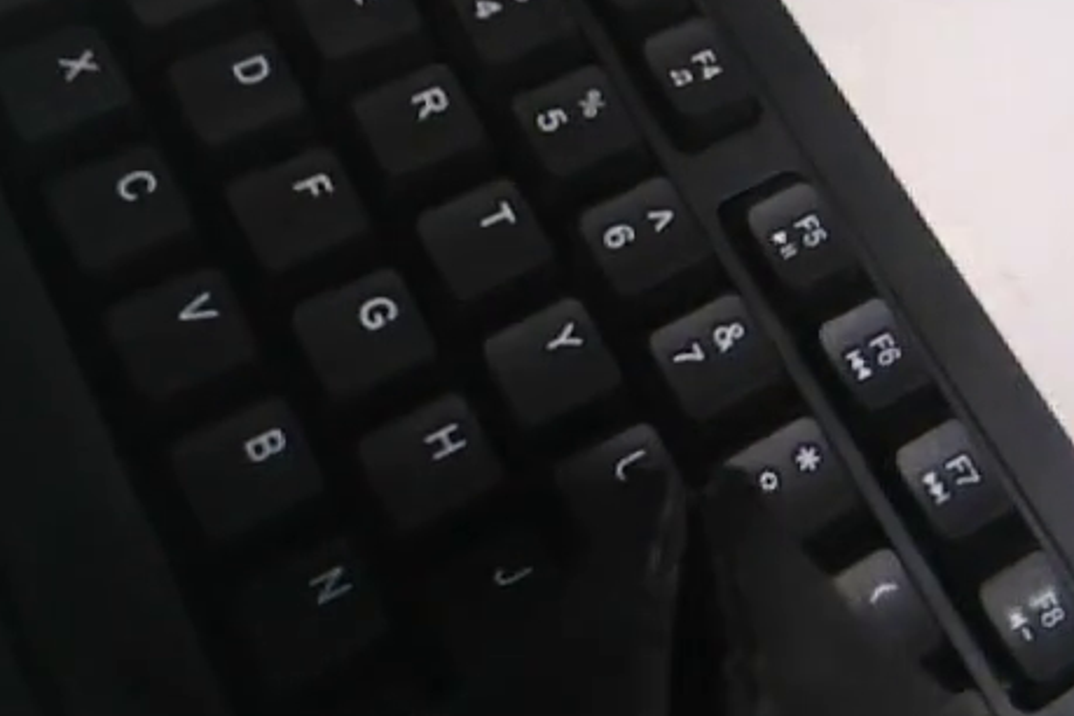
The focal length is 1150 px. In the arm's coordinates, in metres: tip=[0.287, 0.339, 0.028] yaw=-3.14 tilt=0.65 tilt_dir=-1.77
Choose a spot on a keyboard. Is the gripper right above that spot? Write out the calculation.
Keyboard: at (303, 176)
Where the gripper would land: (653, 614)
Error right in the picture ≈ -0.048 m
Error up in the picture ≈ 0.054 m
Picture right, in the arm's axes = (cos(yaw), sin(yaw)) = (cos(-3.14), sin(-3.14)) = (-1.000, -0.002)
Picture up, in the arm's axes = (-sin(yaw), cos(yaw)) = (0.002, -1.000)
Move = error right × picture right + error up × picture up = -0.048 × (-1.000, -0.002) + 0.054 × (0.002, -1.000) = (0.048, -0.054) m
Goal = tip + move = (0.287, 0.339) + (0.048, -0.054) = (0.335, 0.285) m
Length of the move = √(0.048² + (-0.054)²) = 0.072 m
Lined up (within 0.02 m)? 0.072 ≥ 0.02, so no
